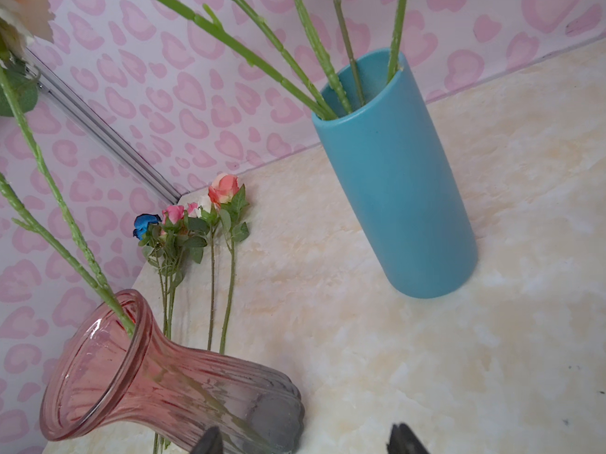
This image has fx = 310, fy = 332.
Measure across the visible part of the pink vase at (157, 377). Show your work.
True size: about 22.4 cm
Edges: (59, 358), (303, 406)
Size in pixels = sqrt((303 - 59)^2 + (406 - 358)^2) = 249 px
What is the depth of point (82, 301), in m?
0.737
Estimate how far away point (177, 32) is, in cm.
56.5
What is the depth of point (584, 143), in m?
0.337
